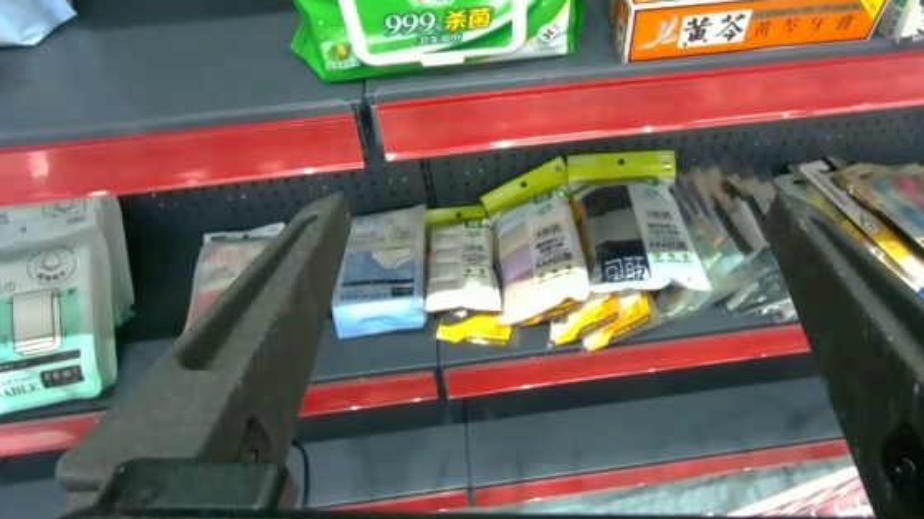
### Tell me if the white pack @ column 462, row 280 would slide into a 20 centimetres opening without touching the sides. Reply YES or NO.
YES

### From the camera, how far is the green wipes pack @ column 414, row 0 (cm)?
Somewhere near 33.2 centimetres.

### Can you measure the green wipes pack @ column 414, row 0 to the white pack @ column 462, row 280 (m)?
approx 0.429 metres

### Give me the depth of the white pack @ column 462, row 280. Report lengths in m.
That's 0.709 metres.

